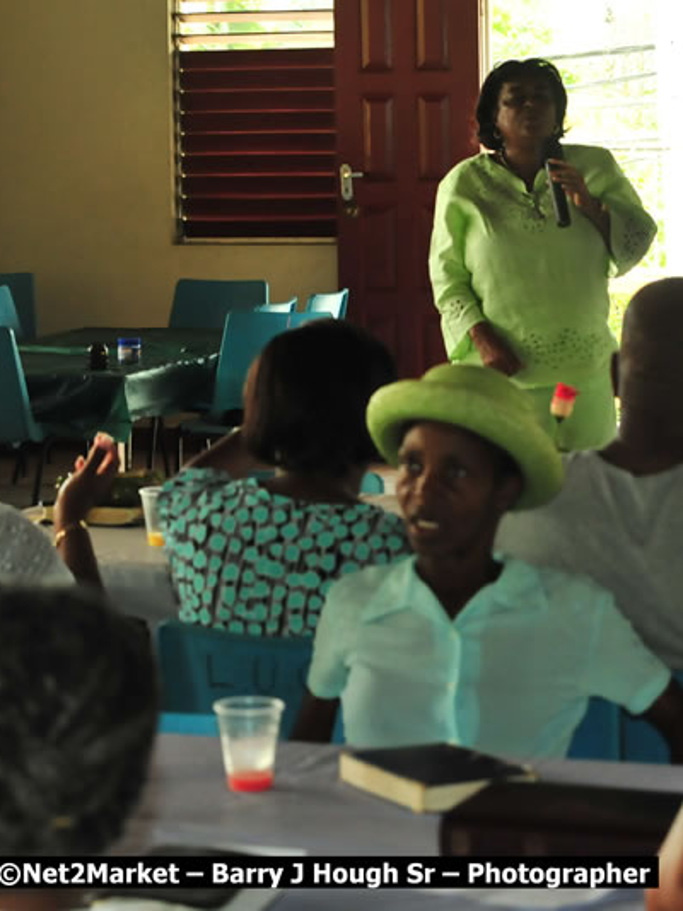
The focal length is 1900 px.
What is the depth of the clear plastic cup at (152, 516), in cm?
387.1
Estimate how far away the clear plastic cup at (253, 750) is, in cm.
215.6
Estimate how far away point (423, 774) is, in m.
2.098
